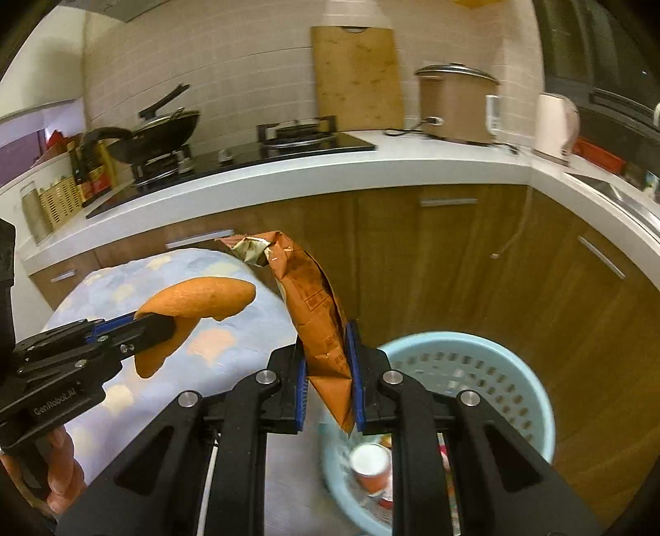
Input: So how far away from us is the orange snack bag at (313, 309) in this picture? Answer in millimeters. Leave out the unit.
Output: 87
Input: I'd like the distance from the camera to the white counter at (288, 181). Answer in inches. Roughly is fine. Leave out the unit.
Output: 16
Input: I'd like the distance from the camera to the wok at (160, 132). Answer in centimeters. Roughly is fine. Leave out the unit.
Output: 46
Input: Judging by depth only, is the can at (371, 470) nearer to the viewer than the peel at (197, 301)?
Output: no
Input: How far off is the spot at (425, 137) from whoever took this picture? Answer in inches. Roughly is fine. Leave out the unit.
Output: 25
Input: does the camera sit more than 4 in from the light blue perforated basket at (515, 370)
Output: yes
